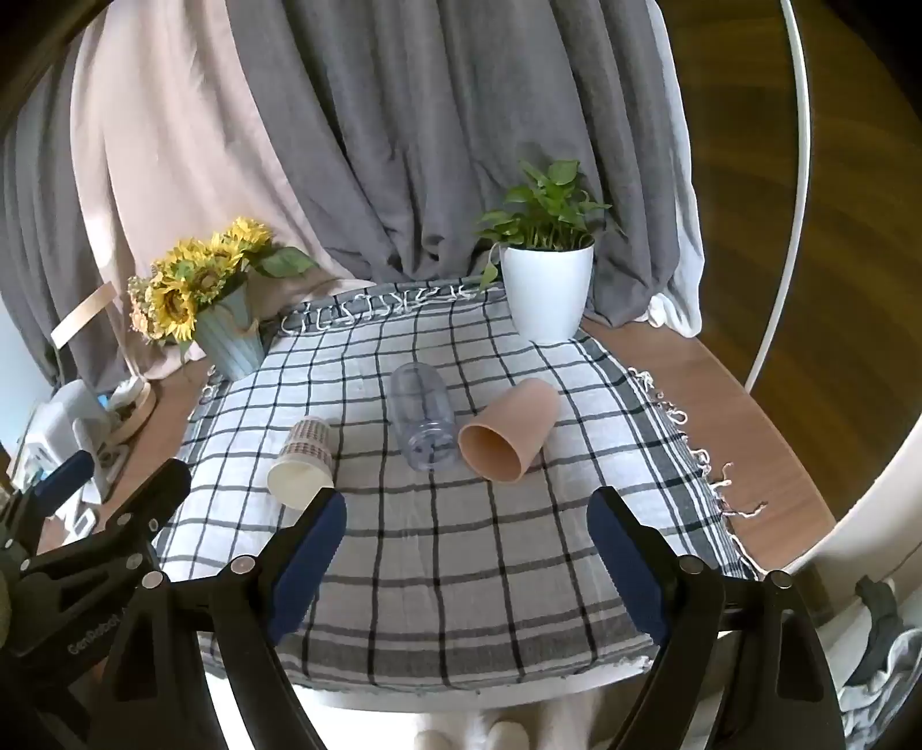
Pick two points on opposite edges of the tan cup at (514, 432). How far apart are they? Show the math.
True size ≈ 12.3 cm
Edge pixels: (472, 468), (559, 395)
Size in pixels = sqrt((559 - 472)^2 + (468 - 395)^2) = 114 px
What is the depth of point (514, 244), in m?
0.454
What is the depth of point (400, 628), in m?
0.248
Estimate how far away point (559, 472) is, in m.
0.356
